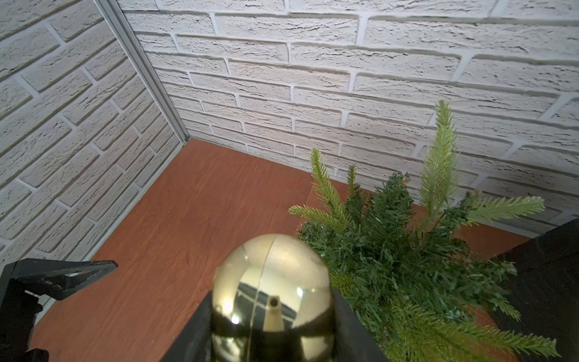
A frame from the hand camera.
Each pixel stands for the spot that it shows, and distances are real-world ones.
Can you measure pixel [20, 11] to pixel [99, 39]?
Approximately 131 millimeters

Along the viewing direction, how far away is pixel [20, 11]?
Approximately 357 millimeters

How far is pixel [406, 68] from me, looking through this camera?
Approximately 393 millimeters

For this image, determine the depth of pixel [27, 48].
Approximately 375 millimeters

